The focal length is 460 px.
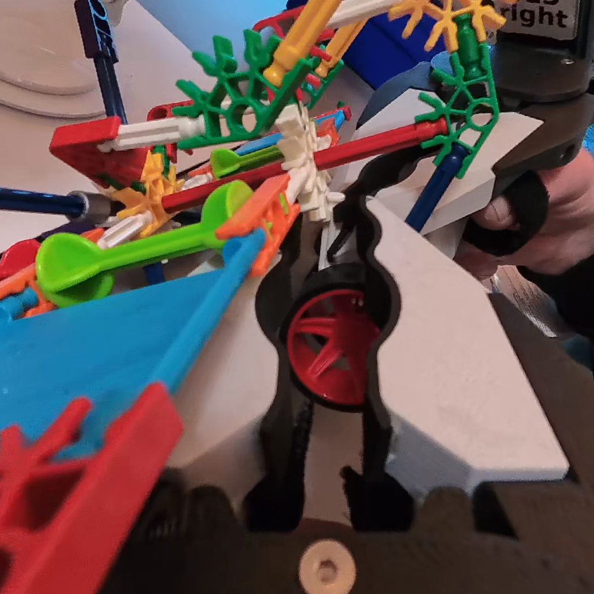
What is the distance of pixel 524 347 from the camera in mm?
80

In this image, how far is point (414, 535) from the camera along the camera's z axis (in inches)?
2.15

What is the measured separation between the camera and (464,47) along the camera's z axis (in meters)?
0.12

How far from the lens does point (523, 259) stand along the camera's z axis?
0.25 m

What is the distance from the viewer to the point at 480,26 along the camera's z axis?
11.4cm

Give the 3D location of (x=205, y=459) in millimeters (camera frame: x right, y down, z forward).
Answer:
(-12, 22, 68)

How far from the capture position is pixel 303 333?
0.14 metres

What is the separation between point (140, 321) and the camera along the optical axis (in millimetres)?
74

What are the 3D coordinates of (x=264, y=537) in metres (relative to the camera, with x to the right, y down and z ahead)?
(-0.003, 0.026, 0.055)

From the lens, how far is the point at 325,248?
0.483 feet

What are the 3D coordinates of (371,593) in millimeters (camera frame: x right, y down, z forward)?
(8, 30, 50)

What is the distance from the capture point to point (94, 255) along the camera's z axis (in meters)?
0.11
